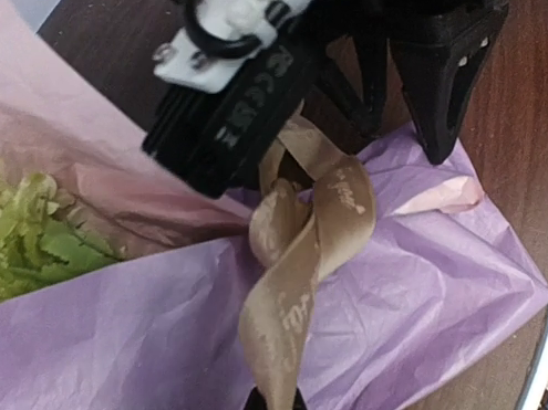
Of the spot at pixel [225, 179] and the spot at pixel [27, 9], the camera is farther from the spot at pixel [27, 9].
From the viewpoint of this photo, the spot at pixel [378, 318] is 14.7 centimetres away.
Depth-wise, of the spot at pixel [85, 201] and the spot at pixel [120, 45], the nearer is the spot at pixel [85, 201].
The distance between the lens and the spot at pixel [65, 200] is 21.8 centimetres.
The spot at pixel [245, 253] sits 15.0 centimetres from the camera.
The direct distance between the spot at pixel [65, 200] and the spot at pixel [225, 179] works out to 17.1 centimetres.
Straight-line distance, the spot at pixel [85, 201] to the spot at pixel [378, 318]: 19.2 centimetres.
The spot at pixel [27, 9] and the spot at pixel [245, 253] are 62.8 centimetres apart.
